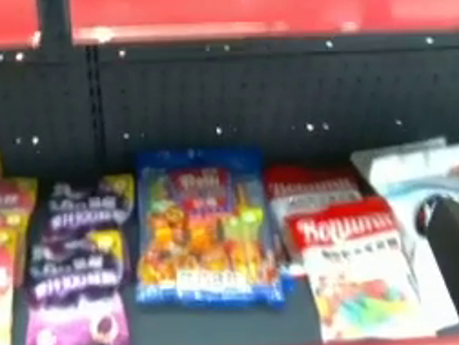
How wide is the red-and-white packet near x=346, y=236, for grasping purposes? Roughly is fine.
About 108 mm
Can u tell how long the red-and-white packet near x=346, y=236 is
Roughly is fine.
About 156 mm
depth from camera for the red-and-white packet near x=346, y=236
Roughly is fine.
About 662 mm
